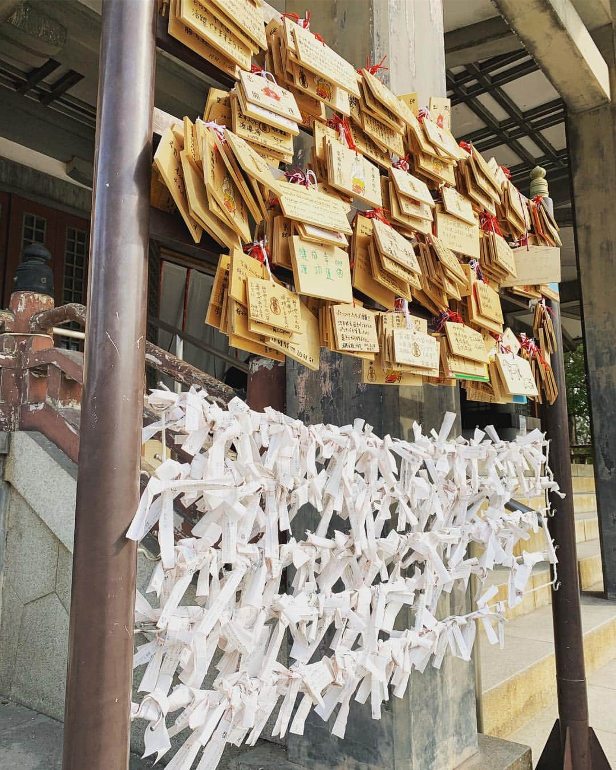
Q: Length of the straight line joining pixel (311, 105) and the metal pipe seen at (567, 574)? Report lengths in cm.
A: 159
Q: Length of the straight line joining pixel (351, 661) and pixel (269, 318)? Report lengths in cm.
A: 82
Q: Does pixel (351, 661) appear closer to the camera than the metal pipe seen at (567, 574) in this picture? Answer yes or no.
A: yes
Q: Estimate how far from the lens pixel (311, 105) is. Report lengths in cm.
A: 199
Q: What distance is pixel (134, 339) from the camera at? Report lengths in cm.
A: 166
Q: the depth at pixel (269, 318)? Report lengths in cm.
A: 181
